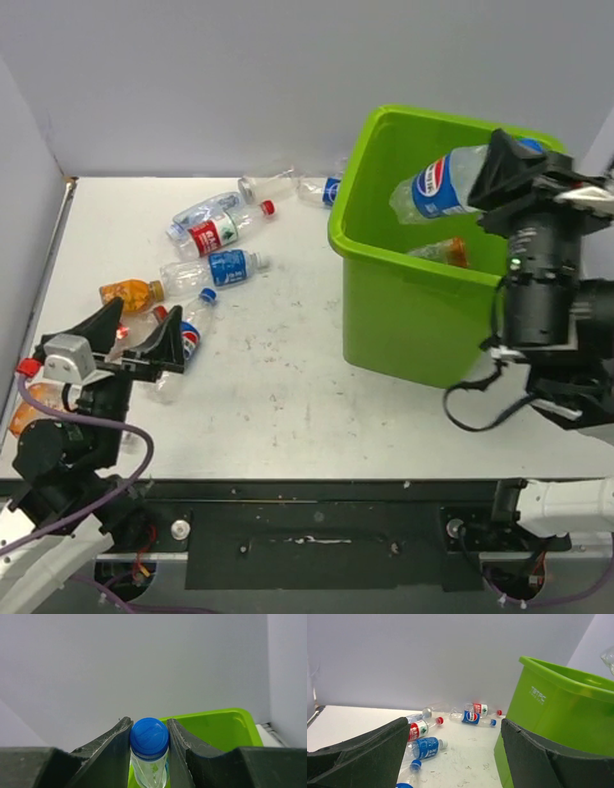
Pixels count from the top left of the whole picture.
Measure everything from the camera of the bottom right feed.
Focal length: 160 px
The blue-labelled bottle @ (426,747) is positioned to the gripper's left.
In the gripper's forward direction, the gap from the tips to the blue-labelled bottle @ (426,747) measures 12.4cm.
